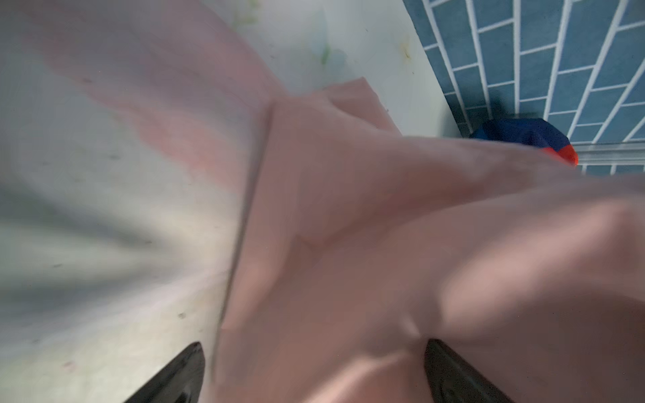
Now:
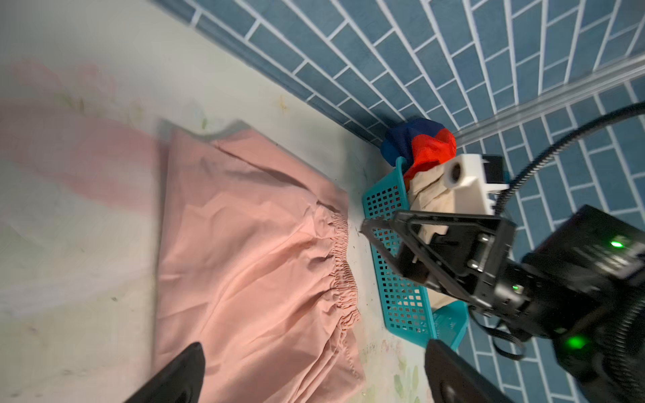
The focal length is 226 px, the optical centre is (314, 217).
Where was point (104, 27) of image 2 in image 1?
out of view
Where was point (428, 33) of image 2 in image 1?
out of view
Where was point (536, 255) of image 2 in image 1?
moved
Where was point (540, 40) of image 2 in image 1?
out of view
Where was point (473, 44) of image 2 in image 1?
out of view
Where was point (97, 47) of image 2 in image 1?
out of view
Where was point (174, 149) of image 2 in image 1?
[283, 90]
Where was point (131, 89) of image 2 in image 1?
out of view
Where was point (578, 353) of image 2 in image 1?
moved
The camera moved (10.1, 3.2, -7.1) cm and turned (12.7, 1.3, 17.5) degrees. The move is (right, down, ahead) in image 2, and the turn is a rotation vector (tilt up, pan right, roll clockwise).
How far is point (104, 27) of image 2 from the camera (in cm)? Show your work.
Match in image 1: out of view, so can't triangulate
Depth by eye ≈ 20.7 cm
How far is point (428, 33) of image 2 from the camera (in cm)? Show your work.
Match in image 1: out of view, so can't triangulate
Depth by eye ≈ 35.7 cm
